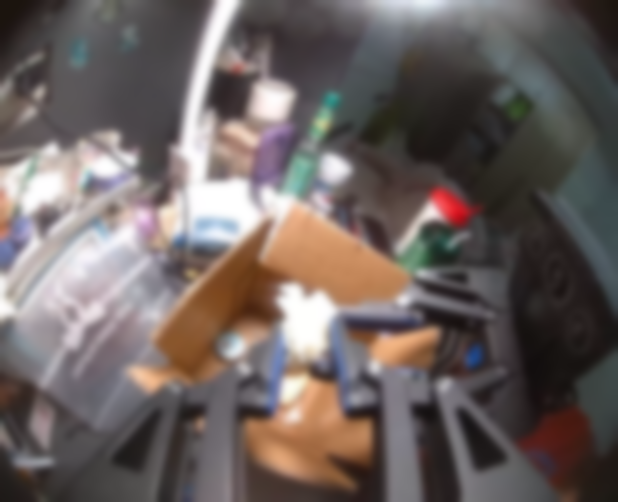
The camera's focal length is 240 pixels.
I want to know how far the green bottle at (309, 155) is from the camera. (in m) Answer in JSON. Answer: {"estimate_m": 0.360}
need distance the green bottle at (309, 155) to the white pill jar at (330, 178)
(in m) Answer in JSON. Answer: {"estimate_m": 0.110}
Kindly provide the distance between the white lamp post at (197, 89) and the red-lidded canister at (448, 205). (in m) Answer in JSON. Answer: {"estimate_m": 0.424}
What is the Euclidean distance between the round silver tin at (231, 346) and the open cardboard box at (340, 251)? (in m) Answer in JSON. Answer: {"estimate_m": 0.176}
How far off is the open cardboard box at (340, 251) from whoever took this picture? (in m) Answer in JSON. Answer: {"estimate_m": 0.229}
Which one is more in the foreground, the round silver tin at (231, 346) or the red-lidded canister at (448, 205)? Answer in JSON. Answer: {"estimate": "round silver tin"}
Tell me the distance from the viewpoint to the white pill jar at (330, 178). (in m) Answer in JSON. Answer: {"estimate_m": 0.461}
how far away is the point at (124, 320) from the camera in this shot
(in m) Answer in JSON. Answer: {"estimate_m": 0.212}
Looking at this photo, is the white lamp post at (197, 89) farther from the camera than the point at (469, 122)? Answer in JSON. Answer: {"estimate": false}
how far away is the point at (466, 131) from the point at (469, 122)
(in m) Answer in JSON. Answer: {"estimate_m": 0.104}
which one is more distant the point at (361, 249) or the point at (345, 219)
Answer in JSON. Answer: {"estimate": "point at (345, 219)"}
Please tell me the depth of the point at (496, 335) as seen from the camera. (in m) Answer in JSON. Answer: {"estimate_m": 0.107}
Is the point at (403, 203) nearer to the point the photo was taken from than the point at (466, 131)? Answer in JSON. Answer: {"estimate": true}
